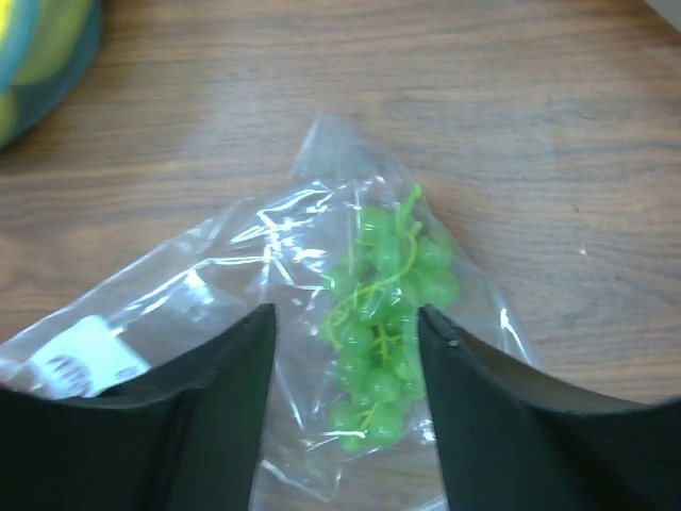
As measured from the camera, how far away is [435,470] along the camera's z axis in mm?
106

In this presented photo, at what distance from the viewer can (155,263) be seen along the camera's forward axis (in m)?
0.28

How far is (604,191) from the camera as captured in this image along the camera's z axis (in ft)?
0.70

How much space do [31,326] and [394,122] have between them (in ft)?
0.99

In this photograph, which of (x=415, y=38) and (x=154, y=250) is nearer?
(x=415, y=38)

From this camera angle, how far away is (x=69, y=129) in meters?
0.27

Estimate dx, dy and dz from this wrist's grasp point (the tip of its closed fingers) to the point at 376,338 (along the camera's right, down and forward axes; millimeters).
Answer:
(15, 21, 66)

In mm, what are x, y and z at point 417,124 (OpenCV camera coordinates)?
(37, -74, 225)

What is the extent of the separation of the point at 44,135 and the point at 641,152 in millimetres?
357

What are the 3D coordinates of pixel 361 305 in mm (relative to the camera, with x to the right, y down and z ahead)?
(6, 22, 216)

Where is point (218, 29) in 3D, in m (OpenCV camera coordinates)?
(-0.075, -0.134, 0.238)

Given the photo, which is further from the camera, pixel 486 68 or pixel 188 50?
pixel 188 50

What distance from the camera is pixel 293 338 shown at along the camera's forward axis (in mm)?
265

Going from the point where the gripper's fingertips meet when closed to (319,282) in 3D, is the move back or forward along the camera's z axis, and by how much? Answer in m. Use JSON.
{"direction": "forward", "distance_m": 0.104}

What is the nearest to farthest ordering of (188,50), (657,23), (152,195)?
(657,23)
(188,50)
(152,195)

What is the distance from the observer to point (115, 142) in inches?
10.46

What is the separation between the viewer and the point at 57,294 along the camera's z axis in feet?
0.98

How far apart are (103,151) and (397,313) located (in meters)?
0.21

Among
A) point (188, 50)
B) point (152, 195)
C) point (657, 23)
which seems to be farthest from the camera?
point (152, 195)

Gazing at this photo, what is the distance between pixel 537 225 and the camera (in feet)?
0.73

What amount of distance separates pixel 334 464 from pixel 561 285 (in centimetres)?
18.2

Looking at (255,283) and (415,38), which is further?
(255,283)

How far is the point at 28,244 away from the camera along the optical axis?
295mm

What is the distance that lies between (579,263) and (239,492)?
0.20 m

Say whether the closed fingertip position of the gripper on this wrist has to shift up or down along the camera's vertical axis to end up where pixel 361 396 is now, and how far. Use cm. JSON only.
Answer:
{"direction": "down", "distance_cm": 5.2}

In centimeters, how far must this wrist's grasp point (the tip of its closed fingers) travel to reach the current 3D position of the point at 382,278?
7.0

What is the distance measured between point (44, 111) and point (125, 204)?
2.82 inches
